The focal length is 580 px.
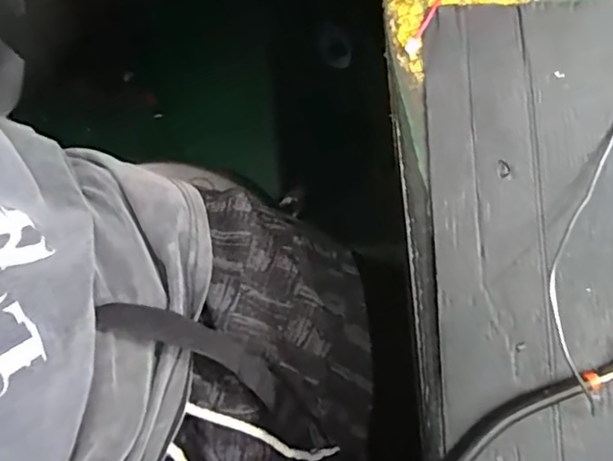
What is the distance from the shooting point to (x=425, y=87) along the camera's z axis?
0.372 metres

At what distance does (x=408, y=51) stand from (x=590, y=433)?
25.7 centimetres

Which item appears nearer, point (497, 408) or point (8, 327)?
point (8, 327)

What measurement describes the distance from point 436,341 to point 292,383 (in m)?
0.144

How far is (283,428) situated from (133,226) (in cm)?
19.6

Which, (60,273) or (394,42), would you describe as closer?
(60,273)

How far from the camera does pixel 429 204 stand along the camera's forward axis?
1.189 feet

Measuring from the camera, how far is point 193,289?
43.4cm

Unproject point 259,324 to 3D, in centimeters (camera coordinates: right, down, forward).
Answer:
(-3.3, 7.0, 44.6)

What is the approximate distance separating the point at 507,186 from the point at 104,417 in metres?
0.293

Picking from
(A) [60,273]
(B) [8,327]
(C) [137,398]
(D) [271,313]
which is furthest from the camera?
(D) [271,313]

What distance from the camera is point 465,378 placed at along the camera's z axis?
13.54 inches

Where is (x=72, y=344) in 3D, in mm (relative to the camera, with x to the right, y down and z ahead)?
(-117, 57, 308)

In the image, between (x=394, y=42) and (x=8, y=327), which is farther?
(x=394, y=42)

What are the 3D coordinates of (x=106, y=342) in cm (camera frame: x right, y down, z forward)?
(-12.8, 7.2, 39.5)

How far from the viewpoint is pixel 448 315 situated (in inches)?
13.84

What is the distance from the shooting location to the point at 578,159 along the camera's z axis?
353 millimetres

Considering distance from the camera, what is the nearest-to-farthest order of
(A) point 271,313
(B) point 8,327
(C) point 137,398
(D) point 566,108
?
(B) point 8,327
(D) point 566,108
(C) point 137,398
(A) point 271,313

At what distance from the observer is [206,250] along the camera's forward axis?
1.494 feet

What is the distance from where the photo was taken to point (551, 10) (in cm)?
36.7

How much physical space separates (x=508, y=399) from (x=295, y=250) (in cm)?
21.9

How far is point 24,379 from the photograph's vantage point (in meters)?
0.263

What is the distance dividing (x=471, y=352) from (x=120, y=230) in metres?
0.254
